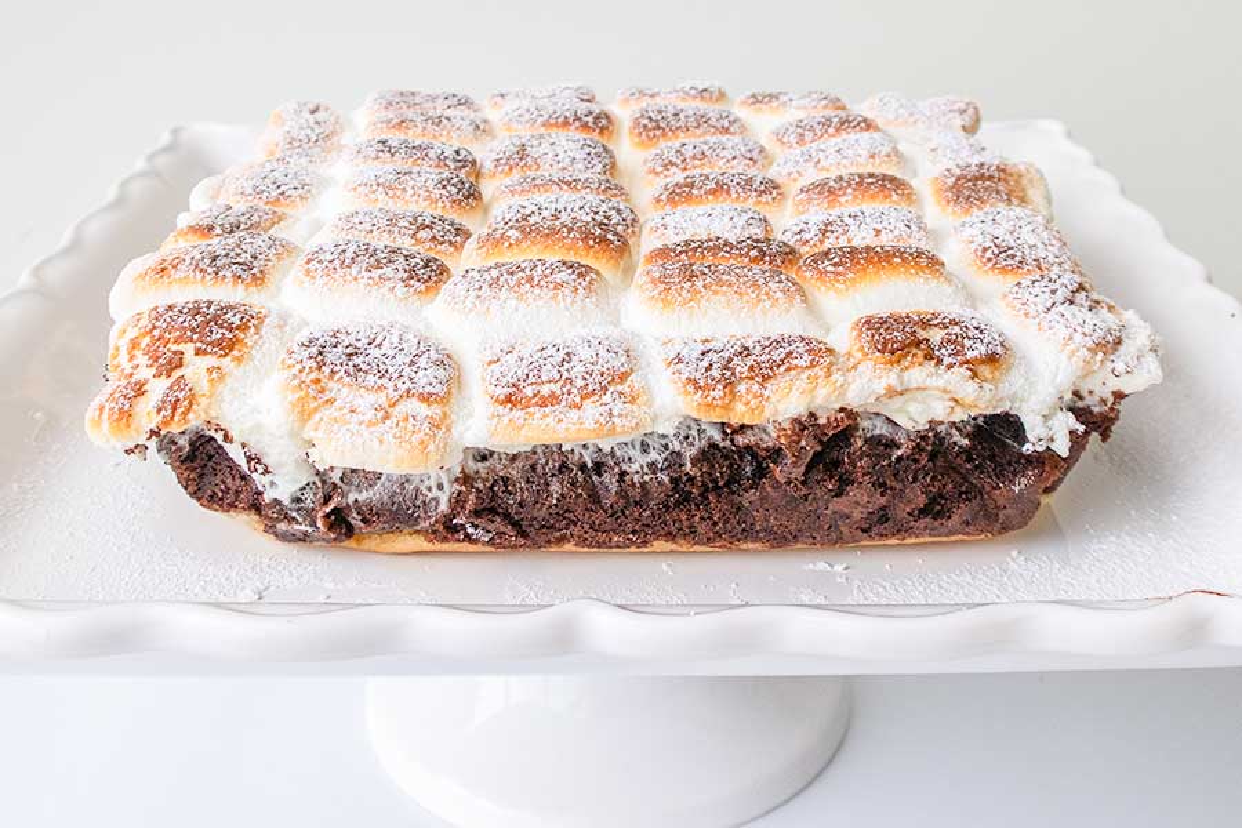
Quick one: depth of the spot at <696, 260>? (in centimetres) About 43.3 cm.
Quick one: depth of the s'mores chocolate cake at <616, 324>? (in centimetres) About 41.9 cm.
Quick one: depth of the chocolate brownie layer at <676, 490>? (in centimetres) About 41.0 cm.
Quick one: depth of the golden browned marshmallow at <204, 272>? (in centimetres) About 42.6 cm.
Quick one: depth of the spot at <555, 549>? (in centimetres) About 41.7 cm.
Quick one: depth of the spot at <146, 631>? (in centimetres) About 37.5 cm.
